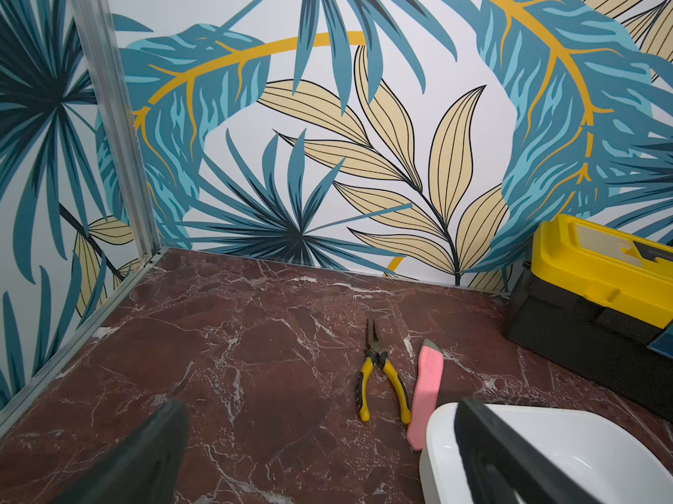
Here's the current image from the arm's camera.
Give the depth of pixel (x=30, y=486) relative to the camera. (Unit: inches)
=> 9.8 inches.
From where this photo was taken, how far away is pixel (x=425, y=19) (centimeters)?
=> Its depth is about 40.9 centimeters.
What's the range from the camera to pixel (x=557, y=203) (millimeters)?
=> Roughly 553 millimeters from the viewpoint.
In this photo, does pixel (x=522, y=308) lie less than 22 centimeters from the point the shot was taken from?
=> No.
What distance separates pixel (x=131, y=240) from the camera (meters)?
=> Somewhere near 0.548 meters.
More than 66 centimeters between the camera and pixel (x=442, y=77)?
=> No.
